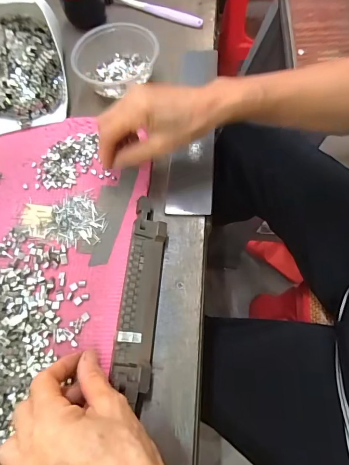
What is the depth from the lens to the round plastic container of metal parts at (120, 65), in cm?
45.2
